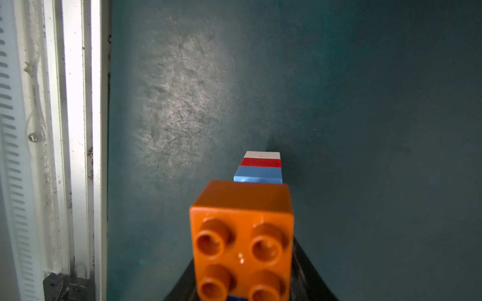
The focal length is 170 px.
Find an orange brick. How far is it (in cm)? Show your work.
Position in the image: (240, 214)
Edge pixels: (192, 240), (292, 240)
Span in the image = 292 - 192 = 100 px
True span ~ 3.4 cm
Depth = focal length * true span / span in the image = 170 * 3.4 / 100 = 5.8 cm
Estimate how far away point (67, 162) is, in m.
0.22
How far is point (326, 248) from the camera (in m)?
0.24
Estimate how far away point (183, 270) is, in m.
0.26
